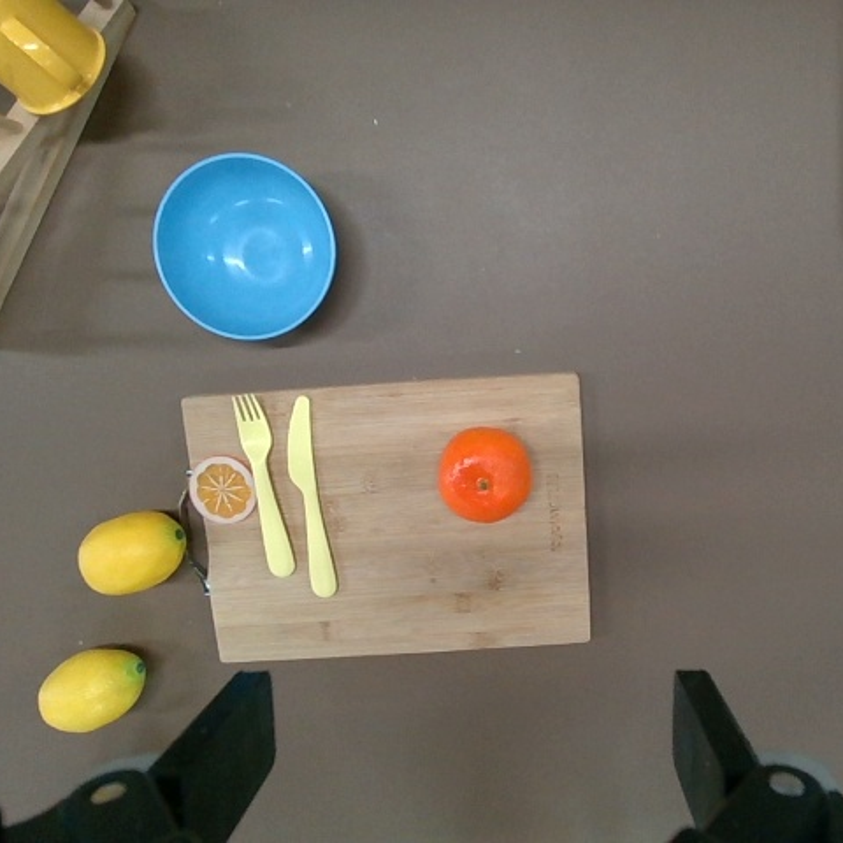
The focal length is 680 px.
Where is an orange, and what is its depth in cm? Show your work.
Position in the image: (483, 466)
Edge pixels: (485, 427), (485, 522)
Size in pixels = 522 - 427 = 95 px
True size ≈ 7.3 cm
Depth = focal length · true size / size in pixels = 680 · 7.3 / 95 = 52.3 cm
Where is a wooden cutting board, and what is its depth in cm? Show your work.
Position in the image: (432, 580)
Edge pixels: (204, 528), (583, 508)
Size in pixels = √((583 - 204)² + (528 - 508)²) = 380 px
True size ≈ 32.3 cm
Depth = focal length · true size / size in pixels = 680 · 32.3 / 380 = 57.8 cm
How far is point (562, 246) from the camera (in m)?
0.553
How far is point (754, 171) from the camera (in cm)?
54.4
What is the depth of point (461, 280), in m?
0.558
